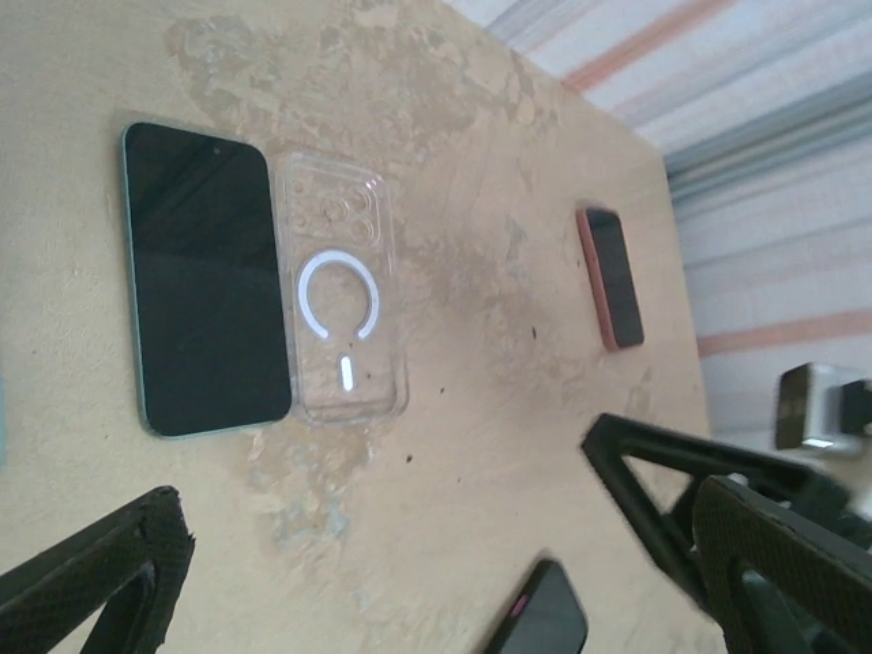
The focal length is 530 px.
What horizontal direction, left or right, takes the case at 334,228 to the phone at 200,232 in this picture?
Left

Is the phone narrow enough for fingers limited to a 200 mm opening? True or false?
True

